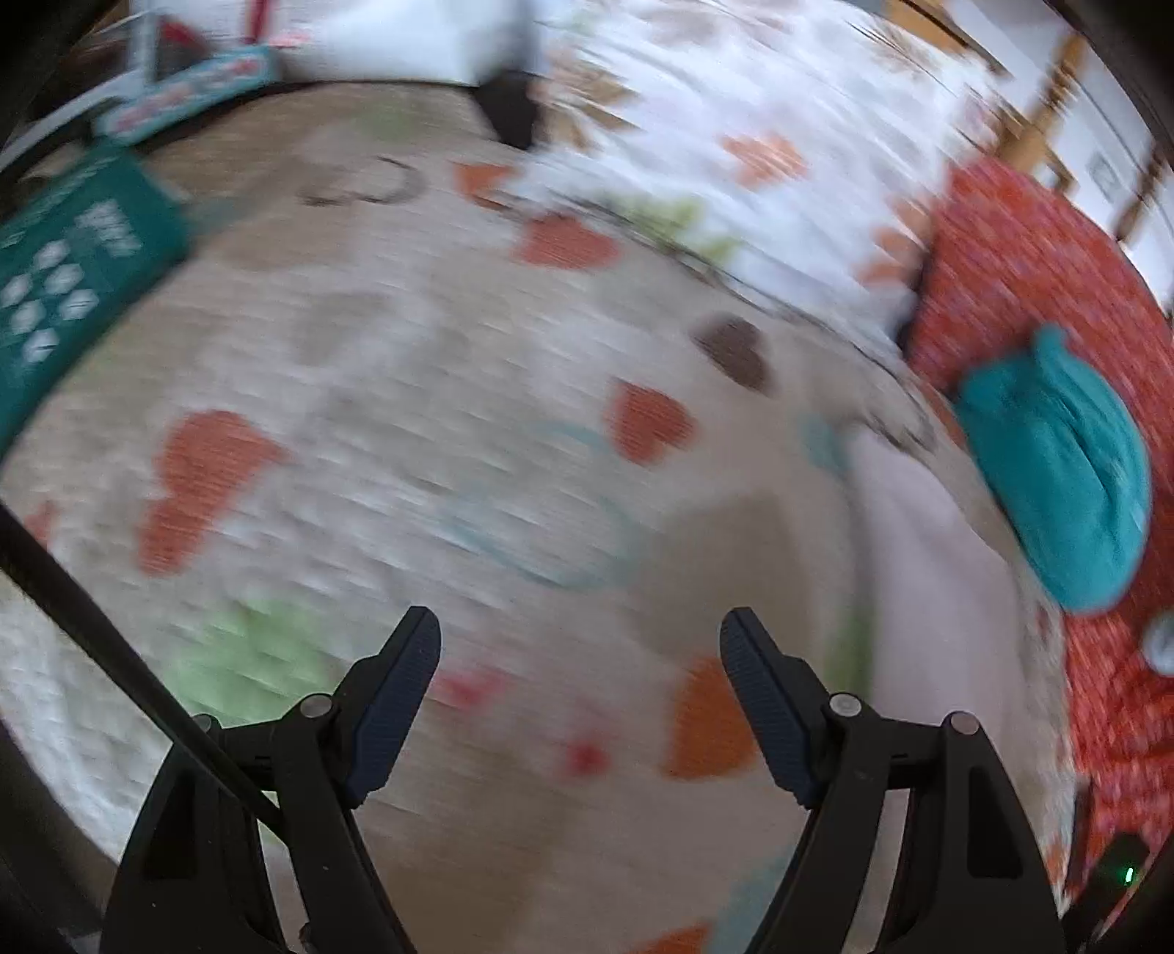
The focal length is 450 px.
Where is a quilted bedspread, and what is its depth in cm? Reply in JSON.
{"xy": [389, 395], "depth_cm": 21.7}
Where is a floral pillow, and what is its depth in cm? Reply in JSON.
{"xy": [780, 144], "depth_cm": 27.6}
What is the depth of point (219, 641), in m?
0.13
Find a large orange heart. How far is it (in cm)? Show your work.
Location: (650, 422)
Endpoints: (609, 416), (690, 439)
Size in pixels = sqrt((690 - 609)^2 + (439 - 416)^2) = 84 px
Actual size: about 5.1 cm
Distance from the camera = focal length * actual size / size in pixels = 450 * 5.1 / 84 = 27.3 cm
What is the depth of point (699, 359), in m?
0.30
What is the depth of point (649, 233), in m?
0.35
